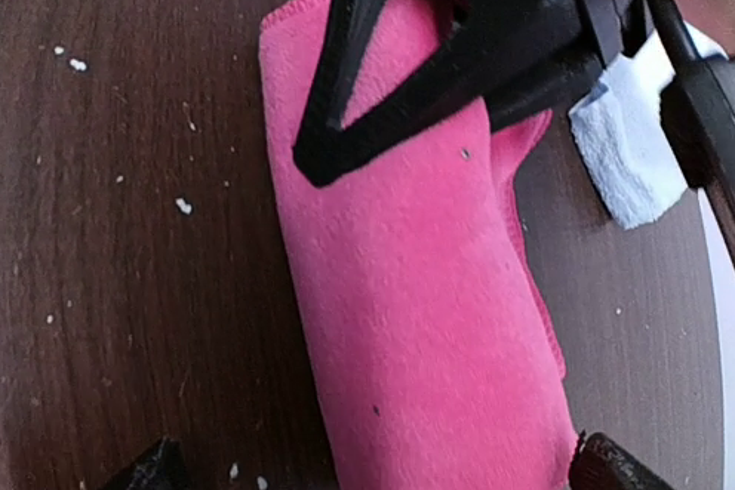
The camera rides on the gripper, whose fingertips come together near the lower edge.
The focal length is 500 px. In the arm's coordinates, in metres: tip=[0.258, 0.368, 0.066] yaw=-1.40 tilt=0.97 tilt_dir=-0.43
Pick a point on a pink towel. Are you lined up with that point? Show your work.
Pink towel: at (412, 339)
Spot straight below the gripper: (265, 440)
Offset right in the picture ~ 0.008 m
Offset up in the picture ~ 0.028 m
Picture right, in the arm's axes = (cos(yaw), sin(yaw)) = (cos(-1.40), sin(-1.40)) = (0.170, -0.985)
Picture up, in the arm's axes = (-sin(yaw), cos(yaw)) = (0.985, 0.170)
Move = offset right * picture right + offset up * picture up = 0.008 * (0.170, -0.985) + 0.028 * (0.985, 0.170) = (0.029, -0.003) m
Goal = tip + move = (0.258, 0.368) + (0.029, -0.003) = (0.287, 0.365) m
Length of the move = sqrt(0.029**2 + (-0.003)**2) = 0.029 m
Lined up (within 0.02 m)? 0.029 >= 0.02, so no
